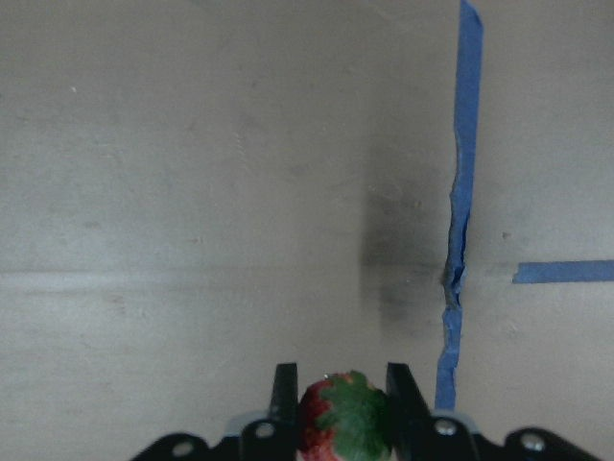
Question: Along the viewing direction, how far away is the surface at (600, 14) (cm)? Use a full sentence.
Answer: The surface at (600, 14) has a depth from the camera of 17.4cm.

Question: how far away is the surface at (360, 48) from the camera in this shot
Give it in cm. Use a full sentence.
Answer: Relative to the camera, the surface at (360, 48) sits at a depth of 17.6cm.

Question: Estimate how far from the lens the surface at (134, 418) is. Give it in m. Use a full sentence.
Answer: The depth of the surface at (134, 418) is 0.217m.

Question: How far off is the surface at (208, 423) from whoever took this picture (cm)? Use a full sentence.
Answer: Measured from the camera, the surface at (208, 423) is 21.9cm away.

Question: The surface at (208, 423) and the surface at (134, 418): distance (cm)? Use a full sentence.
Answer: distance from the surface at (208, 423) to the surface at (134, 418) is roughly 3.6cm

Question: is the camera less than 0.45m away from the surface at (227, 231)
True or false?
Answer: true

